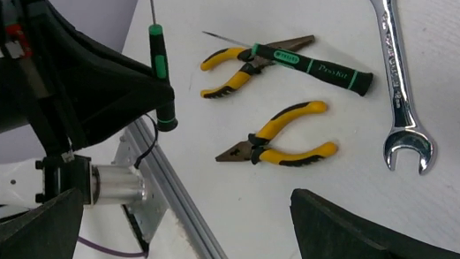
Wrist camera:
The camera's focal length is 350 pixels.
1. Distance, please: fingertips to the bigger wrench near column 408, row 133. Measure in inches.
Around 7.5 in.
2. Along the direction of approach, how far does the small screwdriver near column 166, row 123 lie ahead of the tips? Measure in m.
Around 0.125 m.
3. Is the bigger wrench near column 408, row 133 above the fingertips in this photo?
Yes.
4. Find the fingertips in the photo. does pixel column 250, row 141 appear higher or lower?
Higher.
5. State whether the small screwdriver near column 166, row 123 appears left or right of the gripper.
Left.
